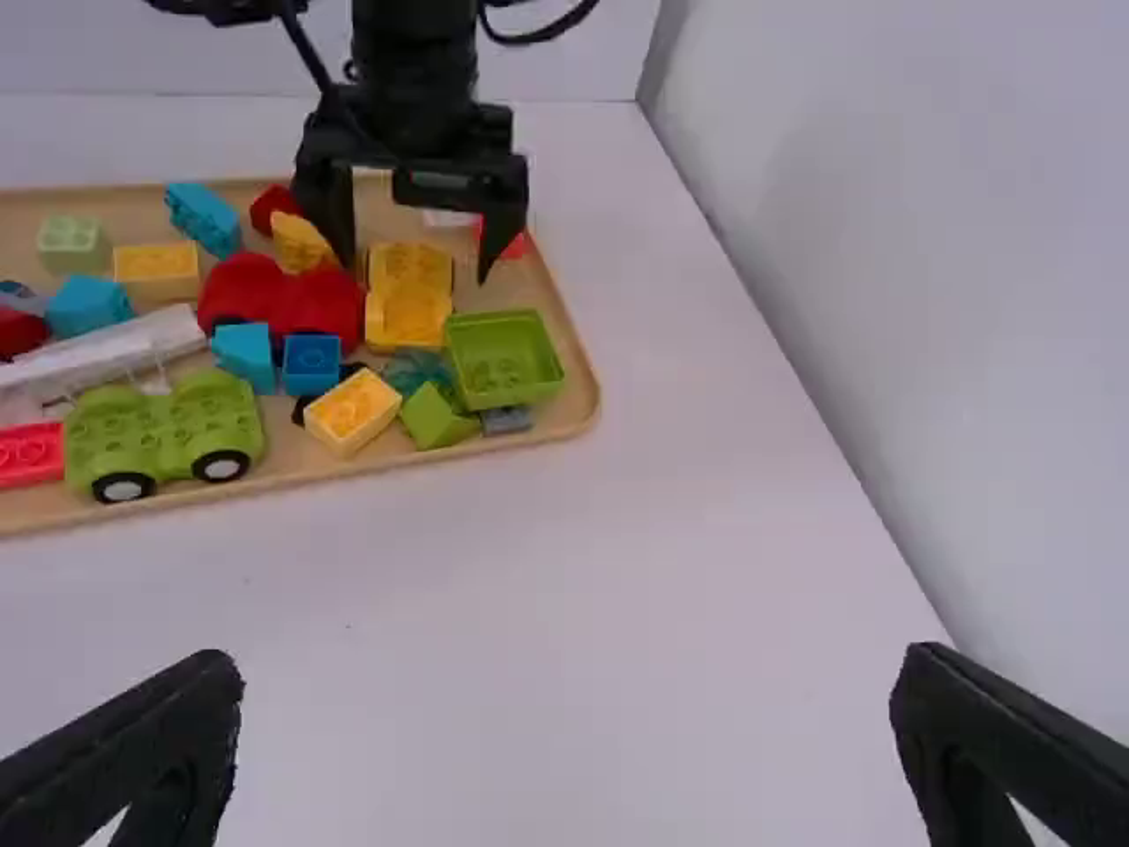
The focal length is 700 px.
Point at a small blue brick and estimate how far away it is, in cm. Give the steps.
Pixel: (313, 366)
Opposite edges: (281, 364), (343, 364)
Apparent span = 343 - 281 = 62 px
Real span: about 3.6 cm
Distance from the camera = focal length * real span / apparent span = 700 * 3.6 / 62 = 40.6 cm
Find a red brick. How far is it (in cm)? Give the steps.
Pixel: (30, 452)
Opposite edges: (31, 424), (31, 486)
Apparent span = 486 - 424 = 62 px
Real span: about 3.4 cm
Distance from the camera = focal length * real span / apparent span = 700 * 3.4 / 62 = 38.4 cm
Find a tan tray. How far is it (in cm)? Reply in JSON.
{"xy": [581, 394], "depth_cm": 47.5}
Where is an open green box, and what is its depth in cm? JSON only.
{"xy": [503, 359], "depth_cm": 44.3}
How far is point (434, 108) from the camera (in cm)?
33.1
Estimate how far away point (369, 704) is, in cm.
33.9
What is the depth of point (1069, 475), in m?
0.372
